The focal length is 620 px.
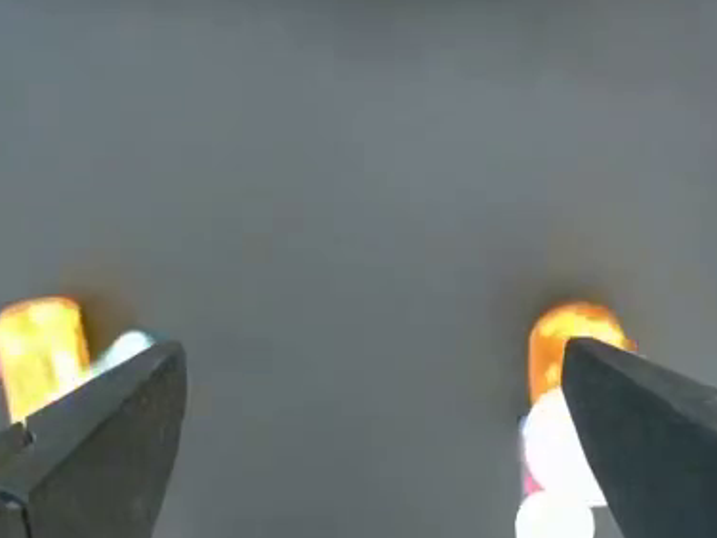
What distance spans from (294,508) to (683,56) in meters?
0.290

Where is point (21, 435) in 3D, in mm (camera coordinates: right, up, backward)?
(-40, -20, -71)

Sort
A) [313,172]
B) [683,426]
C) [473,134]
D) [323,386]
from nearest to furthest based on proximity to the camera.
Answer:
[683,426] → [473,134] → [313,172] → [323,386]

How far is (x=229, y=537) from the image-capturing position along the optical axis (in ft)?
1.229

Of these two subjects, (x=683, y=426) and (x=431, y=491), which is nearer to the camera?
(x=683, y=426)

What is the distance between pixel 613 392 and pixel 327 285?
0.654 ft

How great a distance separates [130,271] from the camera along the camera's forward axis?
304mm

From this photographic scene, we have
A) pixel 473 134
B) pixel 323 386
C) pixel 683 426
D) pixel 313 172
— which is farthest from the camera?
pixel 323 386

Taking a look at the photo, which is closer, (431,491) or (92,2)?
(92,2)

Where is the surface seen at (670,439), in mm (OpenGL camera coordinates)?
(39, -22, -80)

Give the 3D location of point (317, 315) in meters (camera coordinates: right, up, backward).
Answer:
(-0.020, -0.022, -0.292)

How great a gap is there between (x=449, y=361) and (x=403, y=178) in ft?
0.293

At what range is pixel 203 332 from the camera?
12.25 inches

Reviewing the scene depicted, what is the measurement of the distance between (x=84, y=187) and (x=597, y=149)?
22.5cm

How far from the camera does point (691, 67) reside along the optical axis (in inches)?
8.53

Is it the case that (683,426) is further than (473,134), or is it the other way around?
(473,134)

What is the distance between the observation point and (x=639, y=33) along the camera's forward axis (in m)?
0.215

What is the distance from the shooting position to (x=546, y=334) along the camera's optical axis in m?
0.262

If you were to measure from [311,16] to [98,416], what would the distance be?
196mm

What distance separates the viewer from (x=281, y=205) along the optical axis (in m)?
0.272

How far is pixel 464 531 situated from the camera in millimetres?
332

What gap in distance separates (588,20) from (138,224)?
0.685 ft

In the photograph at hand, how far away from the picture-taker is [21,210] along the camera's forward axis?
302 mm
